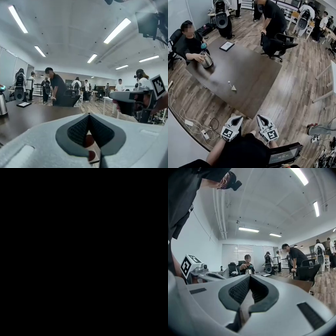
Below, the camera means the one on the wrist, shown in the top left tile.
(1) Find which of the surface at <82, 112> and the surface at <81, 60> lies farther from the camera.
Solution: I think the surface at <81, 60>.
(2) What depth does the camera see the surface at <113, 64> at?
Solution: Around 4.98 meters.
(3) How much distance separates the camera from the surface at <97, 36>?
Solution: Looks like 2.49 meters.
(4) How much is the distance from the surface at <42, 103> to the surface at <80, 69>?
Solution: Around 3.99 meters.
(5) Which one's nearer, the surface at <42, 103> or the surface at <93, 61>?
Solution: The surface at <42, 103> sits closer.
